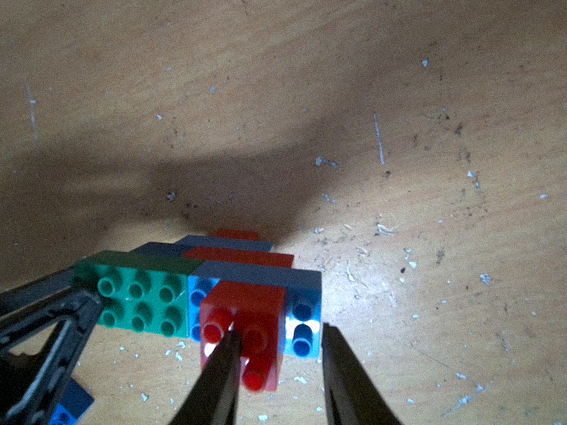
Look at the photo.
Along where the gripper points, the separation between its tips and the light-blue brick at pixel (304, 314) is 1.3 cm.
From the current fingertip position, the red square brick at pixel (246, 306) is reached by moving 1.1 cm left, 1.4 cm up and 0.3 cm forward.
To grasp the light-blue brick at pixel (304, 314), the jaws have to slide right.
